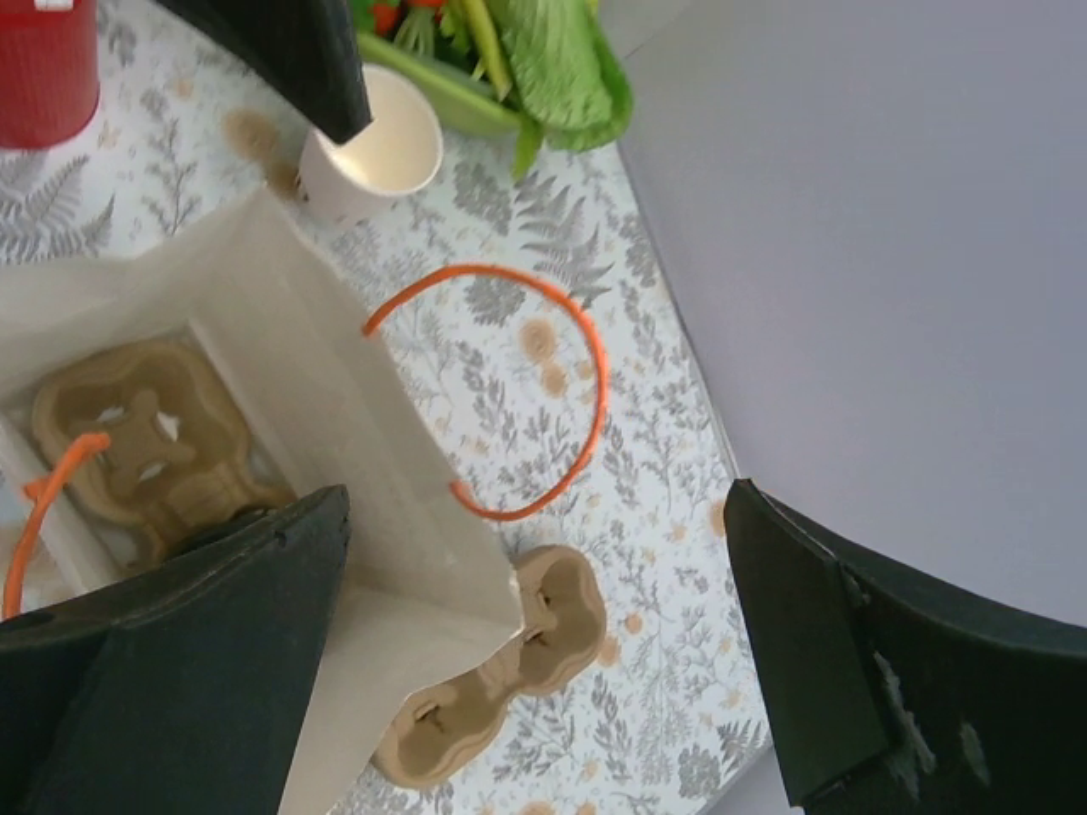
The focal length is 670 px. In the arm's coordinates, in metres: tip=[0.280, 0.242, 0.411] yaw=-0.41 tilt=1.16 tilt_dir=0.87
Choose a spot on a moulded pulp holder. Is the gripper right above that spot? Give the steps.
Moulded pulp holder: pixel (172, 476)
Where the gripper would land: (242, 531)
Error right in the picture ~ -0.050 m
Error up in the picture ~ 0.033 m
Picture right, in the arm's axes = (cos(yaw), sin(yaw)) = (cos(-0.41), sin(-0.41)) = (0.917, -0.399)
Picture up, in the arm's axes = (-sin(yaw), cos(yaw)) = (0.399, 0.917)
Move = error right * picture right + error up * picture up = -0.050 * (0.917, -0.399) + 0.033 * (0.399, 0.917) = (-0.033, 0.050) m
New position = tip + move = (0.280, 0.242) + (-0.033, 0.050) = (0.247, 0.292) m
Length of the move = sqrt((-0.033)**2 + 0.050**2) = 0.060 m
Lined up (within 0.02 m)? 0.060 >= 0.02, so no
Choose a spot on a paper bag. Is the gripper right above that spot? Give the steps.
Paper bag: pixel (240, 284)
Where the gripper would land: (242, 531)
Error right in the picture ~ -0.040 m
Error up in the picture ~ 0.114 m
Picture right, in the arm's axes = (cos(yaw), sin(yaw)) = (cos(-0.41), sin(-0.41)) = (0.917, -0.399)
Picture up, in the arm's axes = (-sin(yaw), cos(yaw)) = (0.399, 0.917)
Move = error right * picture right + error up * picture up = -0.040 * (0.917, -0.399) + 0.114 * (0.399, 0.917) = (0.009, 0.120) m
New position = tip + move = (0.280, 0.242) + (0.009, 0.120) = (0.289, 0.362) m
Length of the move = sqrt(0.009**2 + 0.120**2) = 0.120 m
Lined up (within 0.02 m)? 0.120 >= 0.02, so no
